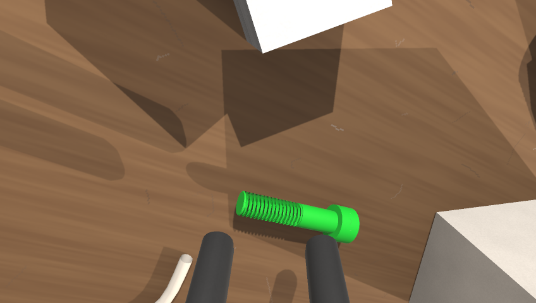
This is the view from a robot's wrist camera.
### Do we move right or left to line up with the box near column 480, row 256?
right

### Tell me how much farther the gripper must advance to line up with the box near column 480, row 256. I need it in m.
0.019 m

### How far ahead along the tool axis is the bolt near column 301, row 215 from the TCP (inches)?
0.8 in

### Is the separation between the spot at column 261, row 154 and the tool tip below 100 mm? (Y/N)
Y

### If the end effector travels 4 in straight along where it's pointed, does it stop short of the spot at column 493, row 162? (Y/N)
N

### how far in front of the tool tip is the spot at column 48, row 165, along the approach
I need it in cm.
1.3 cm

